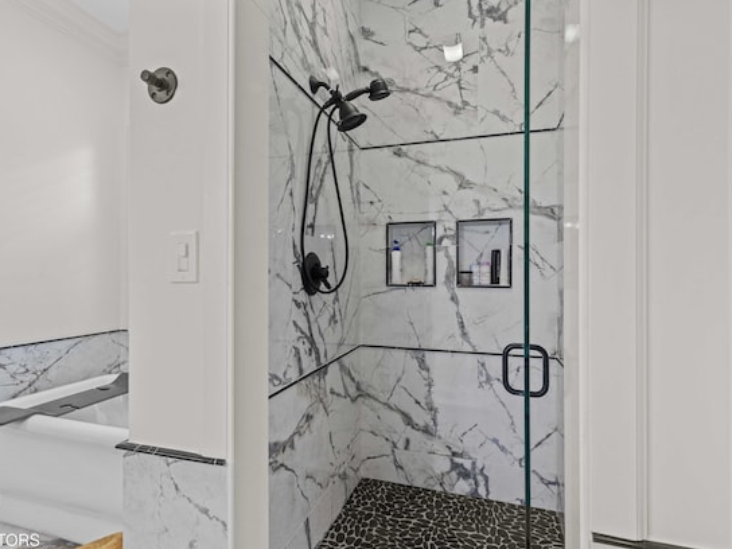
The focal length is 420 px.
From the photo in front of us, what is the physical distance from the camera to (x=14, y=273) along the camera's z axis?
2.20 metres

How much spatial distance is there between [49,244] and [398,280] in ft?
6.77

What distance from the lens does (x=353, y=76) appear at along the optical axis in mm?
2154

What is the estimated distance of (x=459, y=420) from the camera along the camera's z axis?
211 cm

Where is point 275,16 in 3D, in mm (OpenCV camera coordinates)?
(-293, -826, 1340)

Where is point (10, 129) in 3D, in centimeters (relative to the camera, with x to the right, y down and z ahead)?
(-192, -78, 218)

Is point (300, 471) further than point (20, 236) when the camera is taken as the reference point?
No

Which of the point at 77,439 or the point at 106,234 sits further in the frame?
the point at 106,234

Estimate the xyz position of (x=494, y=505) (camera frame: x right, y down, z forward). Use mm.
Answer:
(604, 1090, 1989)

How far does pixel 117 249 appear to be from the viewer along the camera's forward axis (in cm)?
285

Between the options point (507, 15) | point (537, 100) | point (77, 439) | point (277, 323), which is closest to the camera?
point (537, 100)

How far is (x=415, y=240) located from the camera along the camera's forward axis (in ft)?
7.23

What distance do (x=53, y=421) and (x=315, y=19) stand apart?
2003 millimetres

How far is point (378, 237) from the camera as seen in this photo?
2.22 meters

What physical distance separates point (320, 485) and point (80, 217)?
7.30 ft

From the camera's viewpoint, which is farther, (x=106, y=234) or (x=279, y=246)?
(x=106, y=234)

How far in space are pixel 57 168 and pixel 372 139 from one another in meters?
1.89

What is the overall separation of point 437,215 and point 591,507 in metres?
1.68

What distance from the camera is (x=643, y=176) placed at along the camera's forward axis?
1.95ft

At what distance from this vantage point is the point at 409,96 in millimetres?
2192

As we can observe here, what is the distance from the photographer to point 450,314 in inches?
85.1

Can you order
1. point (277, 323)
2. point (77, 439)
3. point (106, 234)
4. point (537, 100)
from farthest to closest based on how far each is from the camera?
point (106, 234) → point (77, 439) → point (277, 323) → point (537, 100)

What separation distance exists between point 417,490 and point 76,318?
2281 mm
